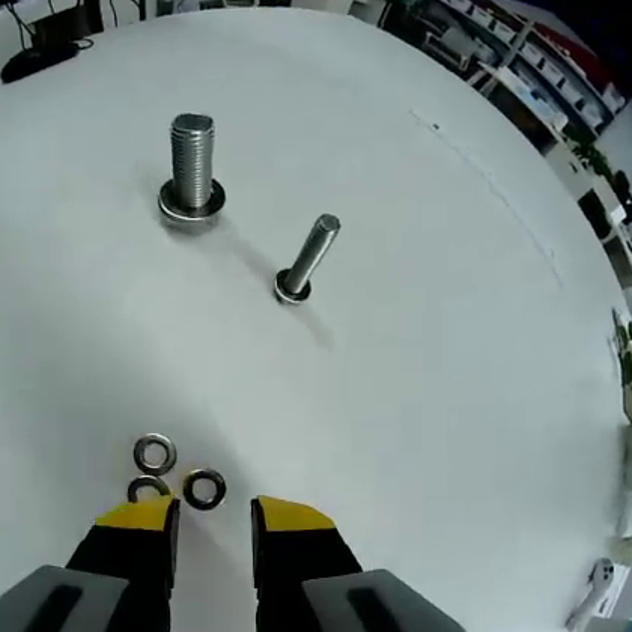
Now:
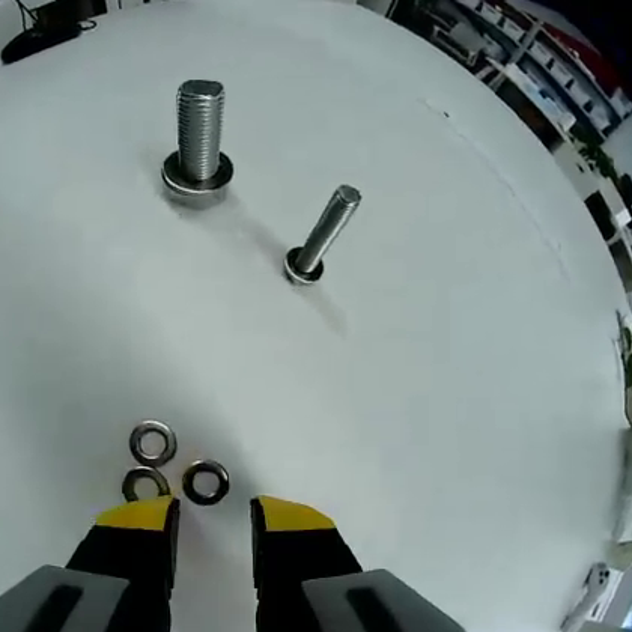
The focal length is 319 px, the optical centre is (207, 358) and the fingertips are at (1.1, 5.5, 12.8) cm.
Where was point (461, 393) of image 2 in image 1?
[450, 400]
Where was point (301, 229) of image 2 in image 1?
[289, 252]
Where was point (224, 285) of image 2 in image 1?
[218, 305]
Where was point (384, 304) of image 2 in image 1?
[371, 319]
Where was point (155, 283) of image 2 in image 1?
[153, 304]
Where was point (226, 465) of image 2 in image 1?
[222, 473]
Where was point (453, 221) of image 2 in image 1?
[441, 233]
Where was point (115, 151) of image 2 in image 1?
[112, 176]
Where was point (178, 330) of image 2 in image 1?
[174, 348]
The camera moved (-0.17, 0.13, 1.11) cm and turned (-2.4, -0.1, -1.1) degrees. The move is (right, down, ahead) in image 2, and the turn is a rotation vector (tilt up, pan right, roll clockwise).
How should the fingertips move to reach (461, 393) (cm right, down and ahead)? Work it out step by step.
In image 1: (450, 400)
Lens distortion: too large to triangulate
Estimated depth ~ 14.0 cm
Right of the camera ~ 14.6 cm
Down from the camera ~ 2.0 cm
Offset = (right, down, depth) - fingertips = (14.6, 2.0, 14.0) - (1.1, 5.5, 12.8) = (13.5, -3.5, 1.2) cm
Would closing now pinch that exact spot? no
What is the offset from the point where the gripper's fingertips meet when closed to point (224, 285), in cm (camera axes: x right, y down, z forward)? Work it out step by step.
In image 1: (218, 305)
Lens distortion: small
Corrected for the turn = (218, 305) rotated by (2.4, 0.1, 1.1) degrees = (220, 291)
Disparity in y = 291 - 285 = 6 px, too small to triangulate
Estimated depth ~ 14.5 cm
Right of the camera = (x - centre x) * depth / focal length = (224 - 207) * 14.5 / 319 = 0.8 cm
Down from the camera = (y - centre y) * depth / focal length = (285 - 358) * 14.5 / 319 = -3.3 cm
Offset = (right, down, depth) - fingertips = (0.8, -3.3, 14.5) - (1.1, 5.5, 12.8) = (-0.3, -8.8, 1.7) cm
Would closing now pinch that exact spot? no
